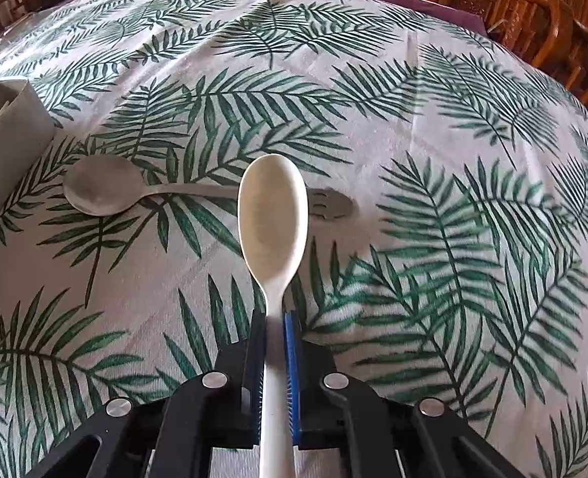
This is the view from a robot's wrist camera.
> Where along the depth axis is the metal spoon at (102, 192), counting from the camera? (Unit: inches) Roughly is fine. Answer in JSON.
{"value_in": 6}
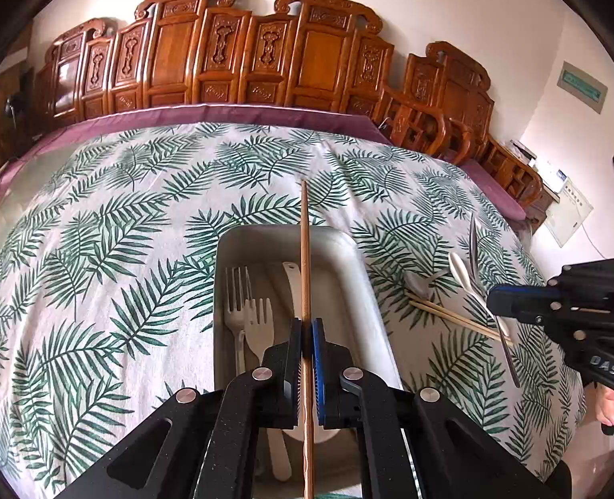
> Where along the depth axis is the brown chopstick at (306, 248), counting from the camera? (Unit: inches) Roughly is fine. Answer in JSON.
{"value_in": 6}
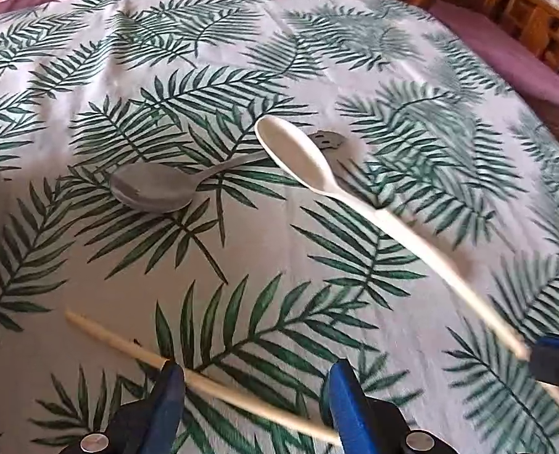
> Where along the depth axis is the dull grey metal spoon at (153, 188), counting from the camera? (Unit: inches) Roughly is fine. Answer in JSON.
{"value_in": 8}
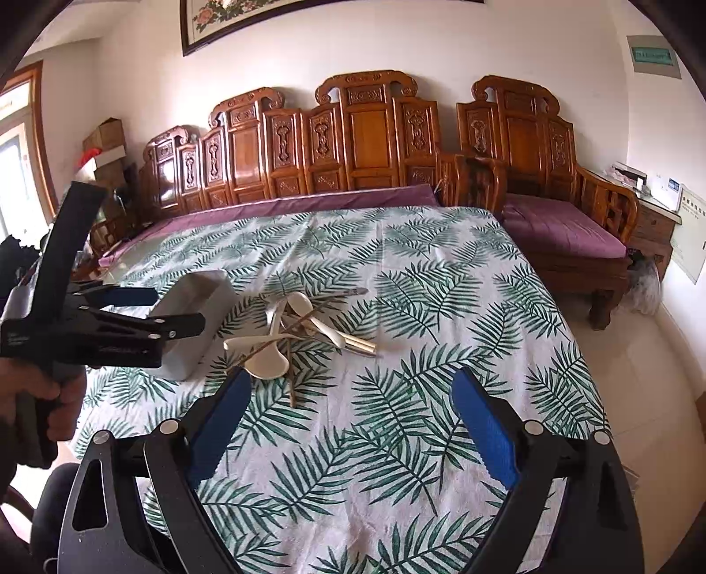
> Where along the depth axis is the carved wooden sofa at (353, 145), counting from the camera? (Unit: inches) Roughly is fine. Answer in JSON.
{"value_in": 48}
